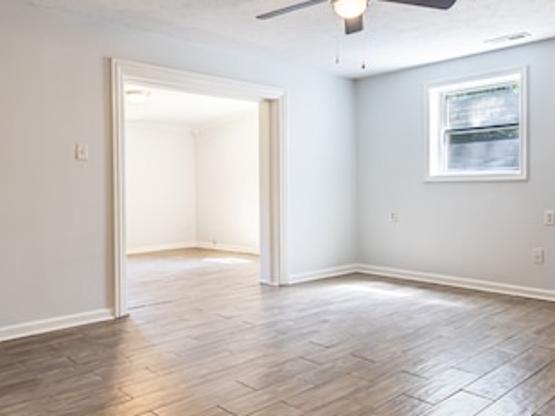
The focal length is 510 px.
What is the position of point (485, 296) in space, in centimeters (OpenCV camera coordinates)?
(192, 81, 474)

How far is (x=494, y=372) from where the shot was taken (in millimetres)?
2876

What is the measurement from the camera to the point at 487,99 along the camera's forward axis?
5114 mm

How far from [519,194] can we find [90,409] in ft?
13.4

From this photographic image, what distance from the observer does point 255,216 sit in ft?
27.8

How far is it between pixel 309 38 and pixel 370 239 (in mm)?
2615

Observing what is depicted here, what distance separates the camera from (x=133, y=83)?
4197 mm

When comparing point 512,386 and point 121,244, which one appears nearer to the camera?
point 512,386

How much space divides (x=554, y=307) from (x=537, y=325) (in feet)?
2.24

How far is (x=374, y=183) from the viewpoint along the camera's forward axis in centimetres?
600

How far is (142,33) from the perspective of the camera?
418cm

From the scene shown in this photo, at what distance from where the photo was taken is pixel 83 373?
291 cm

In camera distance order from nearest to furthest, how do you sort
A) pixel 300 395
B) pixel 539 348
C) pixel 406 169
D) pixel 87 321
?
pixel 300 395 < pixel 539 348 < pixel 87 321 < pixel 406 169

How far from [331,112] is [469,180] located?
1.72 m

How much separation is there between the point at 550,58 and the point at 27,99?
4357 mm

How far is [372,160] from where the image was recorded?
599cm

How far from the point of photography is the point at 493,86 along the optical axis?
5.06 metres

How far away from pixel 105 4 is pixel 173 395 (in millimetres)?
2660

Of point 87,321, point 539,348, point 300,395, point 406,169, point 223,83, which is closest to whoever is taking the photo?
point 300,395

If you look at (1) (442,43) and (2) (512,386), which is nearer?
(2) (512,386)

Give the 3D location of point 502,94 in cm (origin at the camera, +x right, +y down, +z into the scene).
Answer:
(221, -113, 501)

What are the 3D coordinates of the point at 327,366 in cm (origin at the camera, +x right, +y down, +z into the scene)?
(29, 92, 299)
